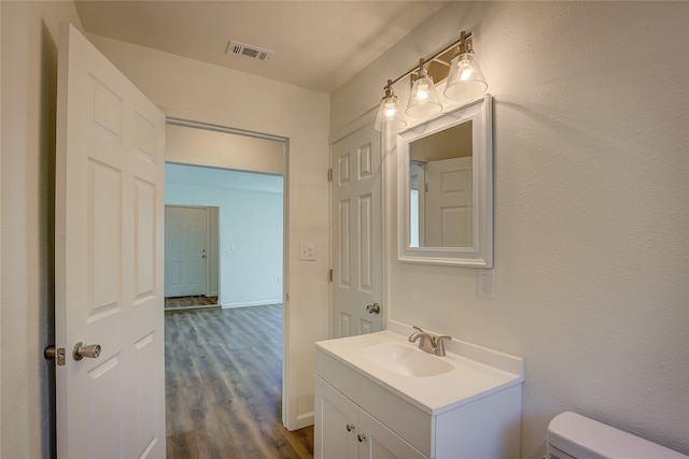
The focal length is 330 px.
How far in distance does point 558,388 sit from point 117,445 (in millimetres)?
1771

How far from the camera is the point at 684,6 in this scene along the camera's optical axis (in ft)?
2.80

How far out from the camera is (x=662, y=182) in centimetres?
88

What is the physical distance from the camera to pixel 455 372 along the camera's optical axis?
1255 mm

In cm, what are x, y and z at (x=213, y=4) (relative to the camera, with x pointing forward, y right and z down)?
(153, -60, -104)

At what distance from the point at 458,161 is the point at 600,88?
1.80 ft

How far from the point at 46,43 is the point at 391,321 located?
1.90m

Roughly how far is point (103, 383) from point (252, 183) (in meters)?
4.66

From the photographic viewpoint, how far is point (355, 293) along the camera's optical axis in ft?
7.05

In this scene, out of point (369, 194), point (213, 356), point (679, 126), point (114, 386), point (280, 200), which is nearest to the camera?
point (679, 126)

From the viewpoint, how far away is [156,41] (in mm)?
1814

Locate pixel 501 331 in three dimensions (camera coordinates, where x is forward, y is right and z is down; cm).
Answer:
(127, 60, 39)

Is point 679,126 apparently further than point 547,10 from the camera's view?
No

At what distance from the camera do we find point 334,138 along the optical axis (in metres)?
2.38

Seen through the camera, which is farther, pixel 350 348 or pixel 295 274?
pixel 295 274

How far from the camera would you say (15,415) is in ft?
3.22

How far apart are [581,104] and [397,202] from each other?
89cm

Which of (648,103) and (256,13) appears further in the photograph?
(256,13)

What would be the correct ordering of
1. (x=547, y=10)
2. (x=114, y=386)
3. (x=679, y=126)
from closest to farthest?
(x=679, y=126), (x=547, y=10), (x=114, y=386)

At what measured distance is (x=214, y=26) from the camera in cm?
168

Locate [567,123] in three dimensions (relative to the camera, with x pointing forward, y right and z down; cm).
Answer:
(108, 73, -35)

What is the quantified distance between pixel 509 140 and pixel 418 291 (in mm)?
814

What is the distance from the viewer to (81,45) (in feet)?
4.01
